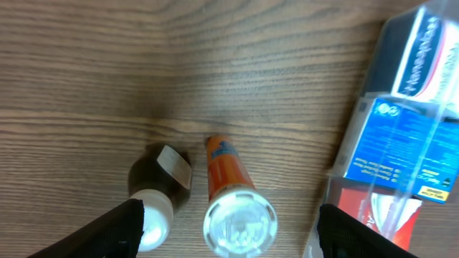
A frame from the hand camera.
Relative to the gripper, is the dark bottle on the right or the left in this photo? left
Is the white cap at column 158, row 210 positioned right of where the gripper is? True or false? false
